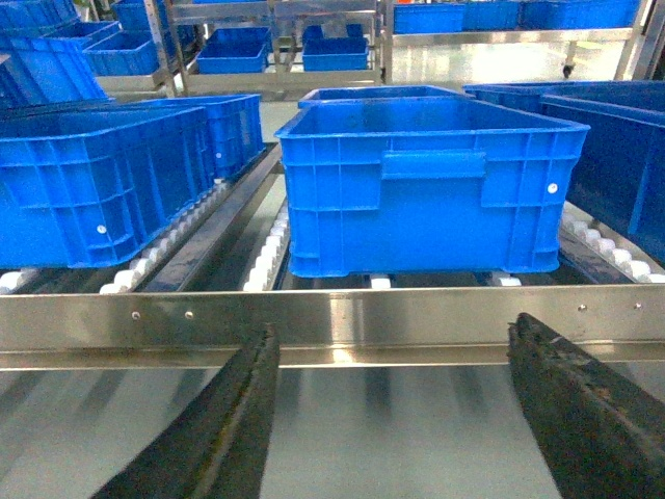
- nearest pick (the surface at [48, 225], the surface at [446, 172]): The surface at [446, 172]
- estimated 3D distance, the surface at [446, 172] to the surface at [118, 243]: 16 inches
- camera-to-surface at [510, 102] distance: 34 inches
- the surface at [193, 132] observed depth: 31 inches
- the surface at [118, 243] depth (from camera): 20 inches
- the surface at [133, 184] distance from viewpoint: 22 inches
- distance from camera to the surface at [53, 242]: 20 inches
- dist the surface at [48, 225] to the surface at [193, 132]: 14 inches
